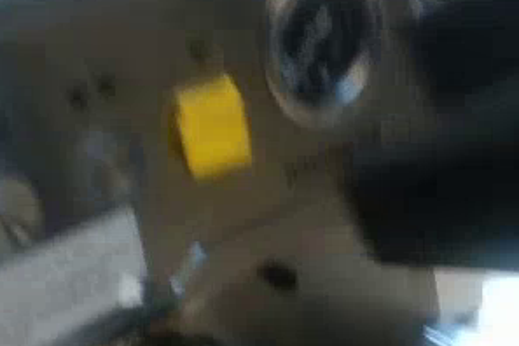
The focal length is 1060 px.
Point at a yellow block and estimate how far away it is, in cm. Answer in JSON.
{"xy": [210, 124], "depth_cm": 27.1}
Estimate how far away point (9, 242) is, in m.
0.246
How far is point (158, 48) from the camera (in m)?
0.256
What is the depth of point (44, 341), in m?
0.263
